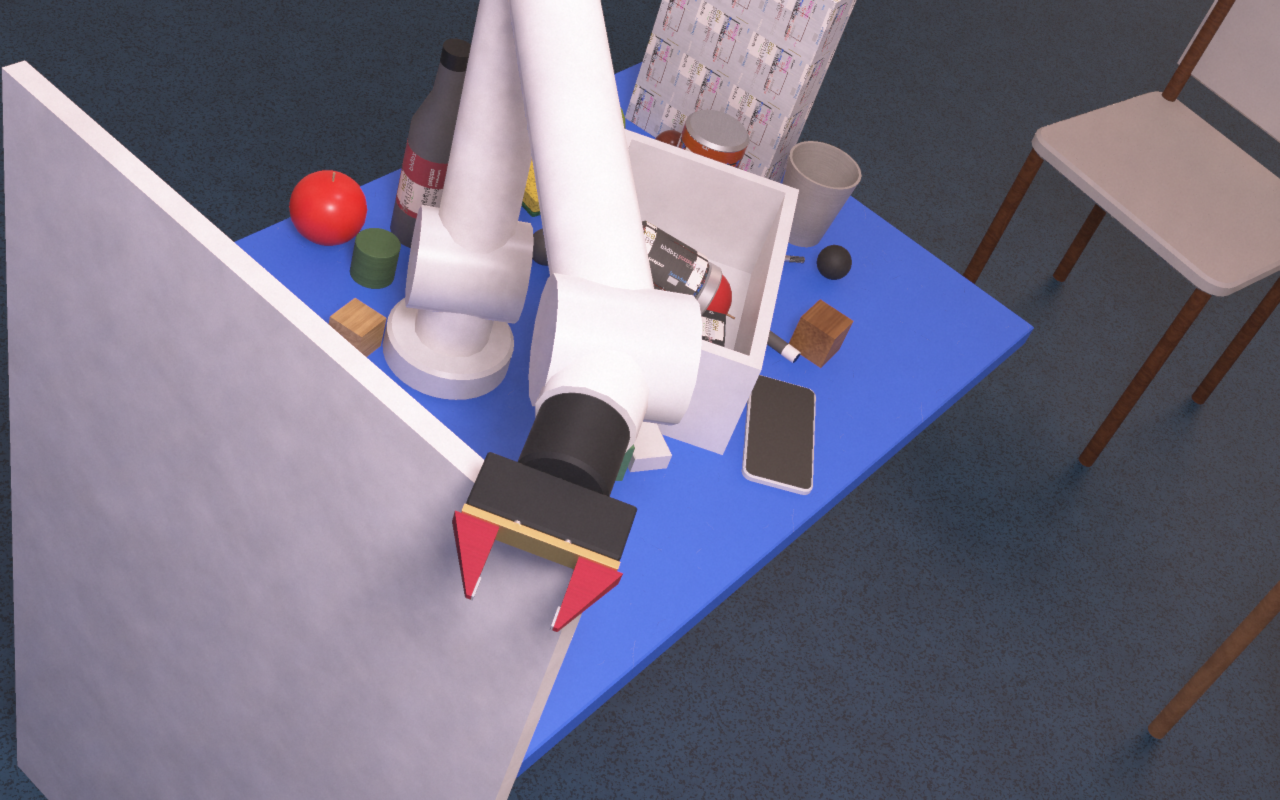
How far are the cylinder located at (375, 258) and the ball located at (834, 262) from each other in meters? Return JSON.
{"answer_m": 0.52}
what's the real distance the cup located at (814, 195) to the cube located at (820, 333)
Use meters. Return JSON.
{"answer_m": 0.19}
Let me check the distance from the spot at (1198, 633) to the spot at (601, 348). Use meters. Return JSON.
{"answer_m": 1.88}
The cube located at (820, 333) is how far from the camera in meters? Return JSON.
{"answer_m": 1.63}
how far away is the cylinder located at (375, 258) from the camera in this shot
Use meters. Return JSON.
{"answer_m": 1.52}
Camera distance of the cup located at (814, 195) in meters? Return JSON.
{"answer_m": 1.73}
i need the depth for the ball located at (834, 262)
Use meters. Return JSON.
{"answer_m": 1.74}
